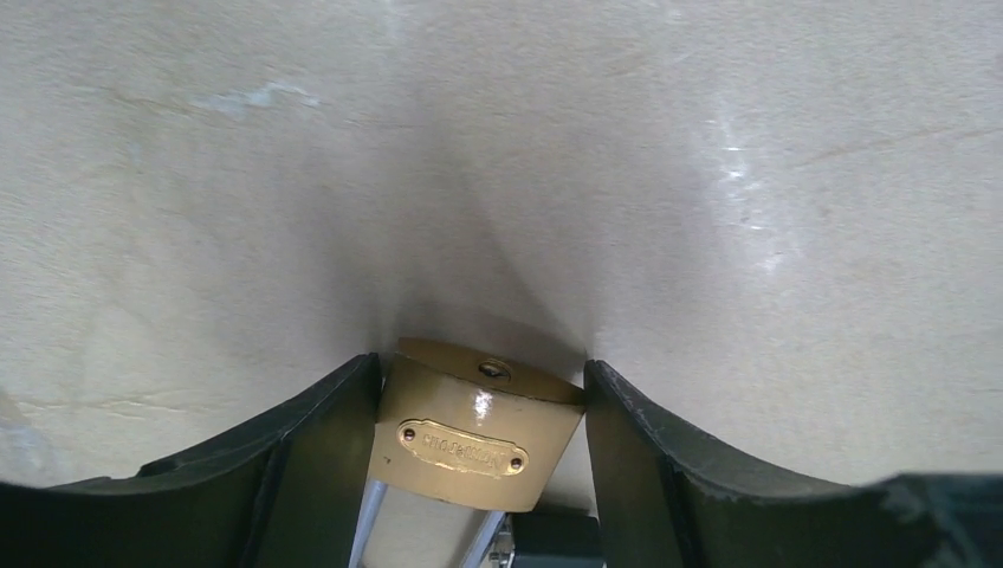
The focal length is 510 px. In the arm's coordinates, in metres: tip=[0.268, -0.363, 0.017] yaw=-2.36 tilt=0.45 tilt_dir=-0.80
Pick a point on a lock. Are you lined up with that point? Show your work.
Lock: at (478, 417)
Spot straight below the gripper: (482, 371)
Offset right in the image ≈ 0.000 m
Offset up in the image ≈ 0.000 m
Image right, in the arm's axes = (cos(yaw), sin(yaw)) = (cos(-2.36), sin(-2.36)) = (-0.710, -0.704)
Image up, in the arm's axes = (-sin(yaw), cos(yaw)) = (0.704, -0.710)
Move = offset right * image right + offset up * image up = 0.000 * (-0.710, -0.704) + 0.000 * (0.704, -0.710) = (0.000, 0.000) m
Goal = tip + move = (0.268, -0.363) + (0.000, 0.000) = (0.268, -0.363) m
Length of the move = sqrt(0.000^2 + 0.000^2) = 0.000 m
Lined up (within 0.02 m)? 0.000 < 0.02, so yes
